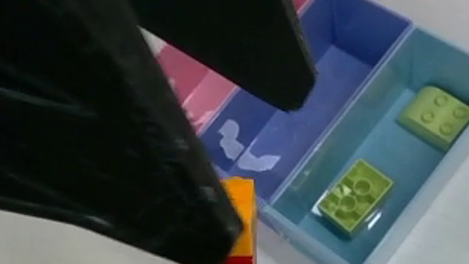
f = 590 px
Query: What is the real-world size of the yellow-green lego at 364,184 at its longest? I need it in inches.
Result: 1.9 inches
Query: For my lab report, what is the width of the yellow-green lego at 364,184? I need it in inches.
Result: 1.2 inches
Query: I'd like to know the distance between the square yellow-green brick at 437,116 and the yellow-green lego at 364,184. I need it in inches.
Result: 2.9 inches
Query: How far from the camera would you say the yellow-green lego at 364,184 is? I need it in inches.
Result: 16.7 inches
